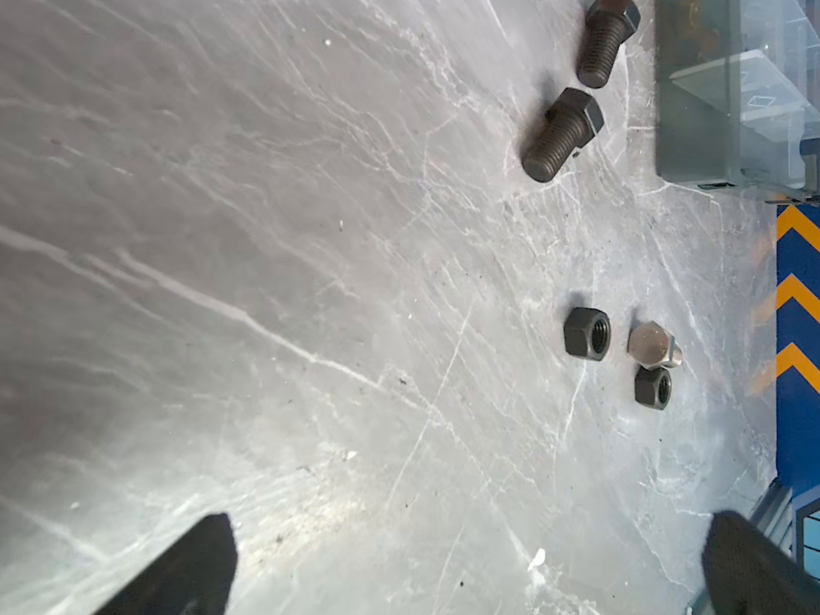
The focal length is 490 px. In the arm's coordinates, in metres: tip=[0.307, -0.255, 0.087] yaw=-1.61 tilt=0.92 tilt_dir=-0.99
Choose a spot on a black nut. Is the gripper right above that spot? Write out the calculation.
Black nut: at (585, 329)
Where the gripper would land: (283, 450)
Offset right in the image ≈ 0.148 m
Offset up in the image ≈ 0.021 m
Image right, in the arm's axes = (cos(yaw), sin(yaw)) = (cos(-1.61), sin(-1.61)) = (-0.039, -0.999)
Image up, in the arm's axes = (-sin(yaw), cos(yaw)) = (0.999, -0.039)
Move = offset right · image right + offset up · image up = 0.148 · (-0.039, -0.999) + 0.021 · (0.999, -0.039) = (0.015, -0.149) m
New position = tip + move = (0.307, -0.255) + (0.015, -0.149) = (0.322, -0.404) m
Distance to move = √(0.015² + (-0.149)²) = 0.150 m
Lined up (within 0.02 m)? 0.150 ≥ 0.02, so no
